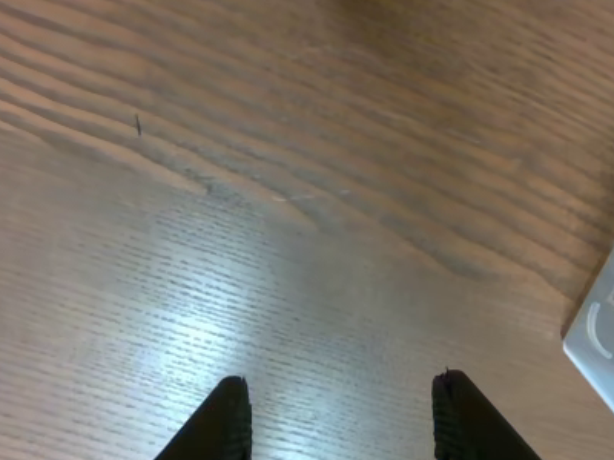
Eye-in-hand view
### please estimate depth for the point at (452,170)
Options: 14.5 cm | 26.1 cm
26.1 cm

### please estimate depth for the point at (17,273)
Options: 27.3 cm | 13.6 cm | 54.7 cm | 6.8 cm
27.3 cm

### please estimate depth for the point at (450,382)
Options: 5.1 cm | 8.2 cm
8.2 cm

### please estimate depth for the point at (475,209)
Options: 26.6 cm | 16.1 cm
26.6 cm

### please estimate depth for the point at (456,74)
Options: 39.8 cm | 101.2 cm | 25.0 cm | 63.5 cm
25.0 cm

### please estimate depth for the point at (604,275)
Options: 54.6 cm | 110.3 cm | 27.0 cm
27.0 cm

